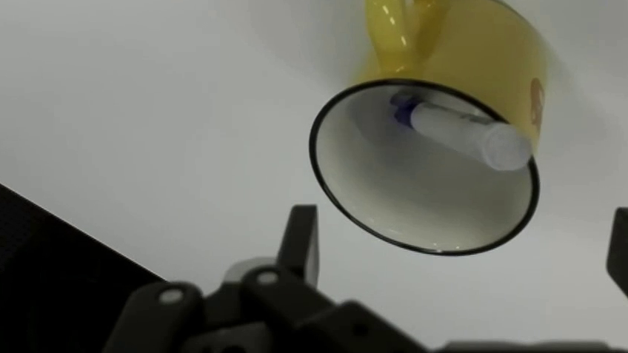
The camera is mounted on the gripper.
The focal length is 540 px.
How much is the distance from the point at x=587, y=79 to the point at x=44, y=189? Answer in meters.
approx 0.511 m
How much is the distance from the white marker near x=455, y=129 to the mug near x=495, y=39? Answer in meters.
approx 0.048 m
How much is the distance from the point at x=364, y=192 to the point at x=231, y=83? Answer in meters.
approx 0.139 m
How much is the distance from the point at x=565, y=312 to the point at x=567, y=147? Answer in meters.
approx 0.157 m
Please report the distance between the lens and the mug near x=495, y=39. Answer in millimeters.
It's roughly 218 mm from the lens.
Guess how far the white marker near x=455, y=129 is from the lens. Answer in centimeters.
About 20.1 cm.
